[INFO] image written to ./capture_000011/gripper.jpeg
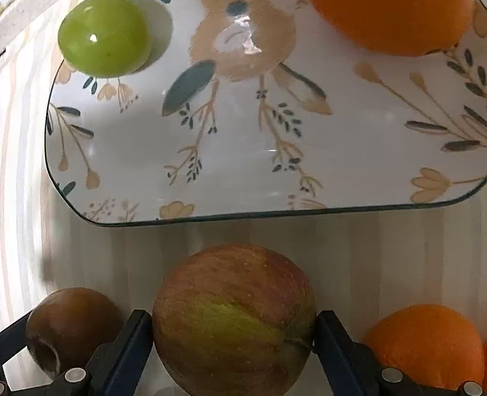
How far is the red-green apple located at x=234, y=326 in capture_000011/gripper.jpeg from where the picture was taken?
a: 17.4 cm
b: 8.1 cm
b

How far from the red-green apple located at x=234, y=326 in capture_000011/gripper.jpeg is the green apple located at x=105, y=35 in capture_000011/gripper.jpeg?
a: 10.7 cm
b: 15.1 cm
b

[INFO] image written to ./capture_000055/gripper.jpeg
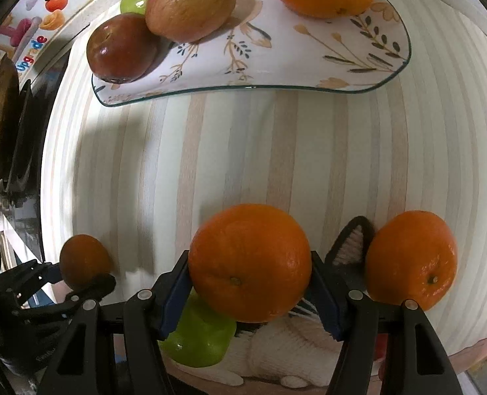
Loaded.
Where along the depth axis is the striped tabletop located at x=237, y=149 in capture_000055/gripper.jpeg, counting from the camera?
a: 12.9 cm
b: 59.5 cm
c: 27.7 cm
a

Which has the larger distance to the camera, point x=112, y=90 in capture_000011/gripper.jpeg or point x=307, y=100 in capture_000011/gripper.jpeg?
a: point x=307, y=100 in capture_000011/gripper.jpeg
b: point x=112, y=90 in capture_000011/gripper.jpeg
b

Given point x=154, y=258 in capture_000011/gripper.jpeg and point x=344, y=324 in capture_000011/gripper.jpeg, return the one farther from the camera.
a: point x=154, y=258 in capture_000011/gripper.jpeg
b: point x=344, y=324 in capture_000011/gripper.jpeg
a

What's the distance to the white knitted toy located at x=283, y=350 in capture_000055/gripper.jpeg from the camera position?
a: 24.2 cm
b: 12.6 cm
b

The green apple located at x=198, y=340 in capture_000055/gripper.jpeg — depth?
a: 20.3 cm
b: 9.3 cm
b

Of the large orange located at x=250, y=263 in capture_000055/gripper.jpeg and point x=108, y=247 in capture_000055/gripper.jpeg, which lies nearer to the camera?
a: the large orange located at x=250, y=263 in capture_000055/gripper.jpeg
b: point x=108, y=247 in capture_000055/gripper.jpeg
a

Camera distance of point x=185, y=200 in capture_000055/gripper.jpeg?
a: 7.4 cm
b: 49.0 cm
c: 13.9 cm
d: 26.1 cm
c

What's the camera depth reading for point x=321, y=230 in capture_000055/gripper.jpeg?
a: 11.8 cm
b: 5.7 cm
a

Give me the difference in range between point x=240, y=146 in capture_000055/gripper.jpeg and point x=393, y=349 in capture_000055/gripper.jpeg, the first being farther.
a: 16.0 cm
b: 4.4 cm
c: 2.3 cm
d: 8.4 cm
d

